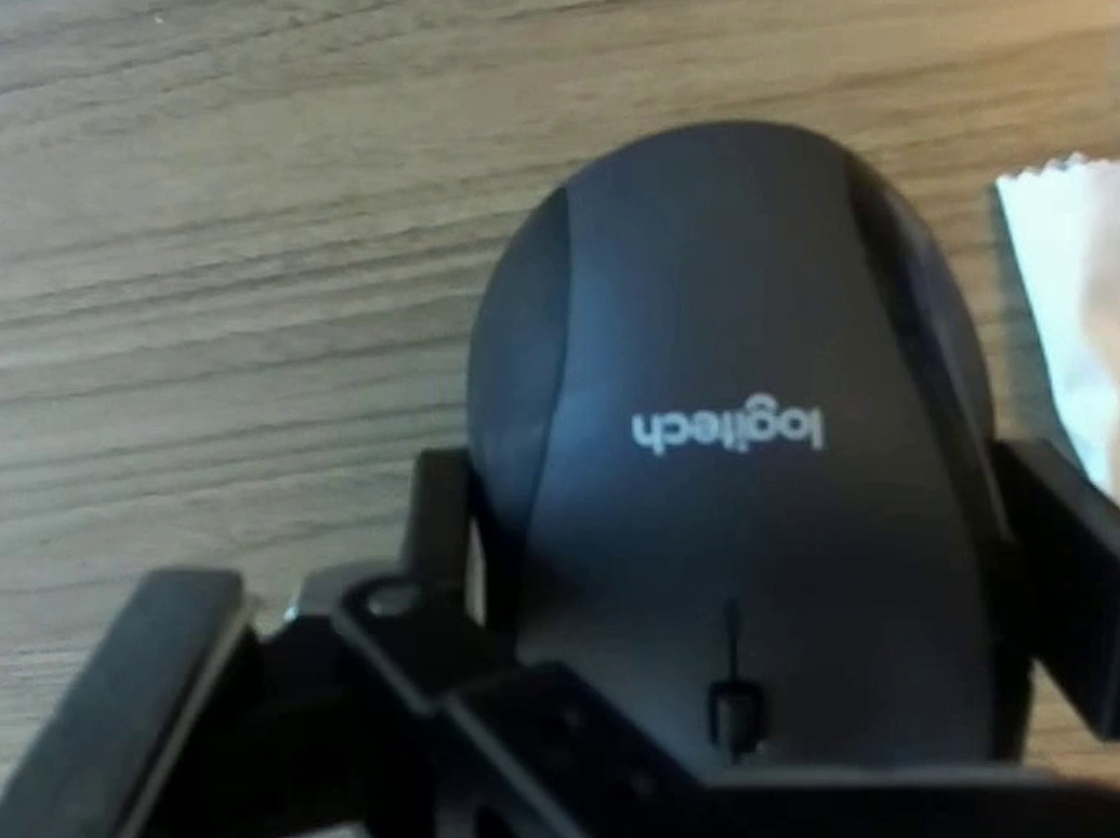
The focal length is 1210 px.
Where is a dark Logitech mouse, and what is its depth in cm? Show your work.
Pixel: (734, 406)
Edge pixels: (478, 479), (990, 428)
Apparent size = √((990 − 478)² + (479 − 428)²) = 515 px
True size ≈ 5.9 cm
Depth = focal length × true size / apparent size = 1210 × 5.9 / 515 = 13.9 cm
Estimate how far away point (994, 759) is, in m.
0.13
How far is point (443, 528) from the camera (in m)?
0.14
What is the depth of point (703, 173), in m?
0.15
